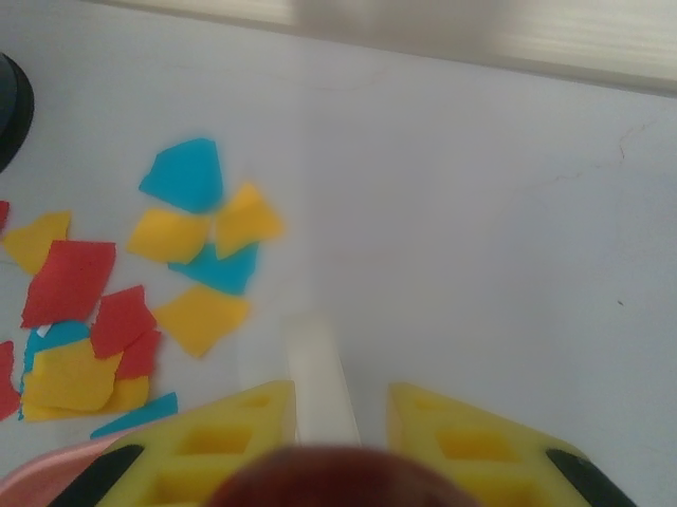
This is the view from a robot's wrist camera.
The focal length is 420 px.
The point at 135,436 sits 7 centimeters from the camera.
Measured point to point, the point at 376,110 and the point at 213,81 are 15 centimeters apart.
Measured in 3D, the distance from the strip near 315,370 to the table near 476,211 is 20 centimeters.
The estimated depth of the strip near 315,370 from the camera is 16 centimeters.
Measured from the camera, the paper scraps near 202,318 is 27 centimeters away.
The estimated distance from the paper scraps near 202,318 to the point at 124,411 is 7 centimeters.
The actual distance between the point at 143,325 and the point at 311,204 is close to 14 centimeters.
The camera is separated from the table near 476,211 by 31 centimeters.
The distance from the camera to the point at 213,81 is 38 centimeters.
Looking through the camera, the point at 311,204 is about 32 centimeters away.
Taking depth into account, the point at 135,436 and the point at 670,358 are 32 centimeters apart.
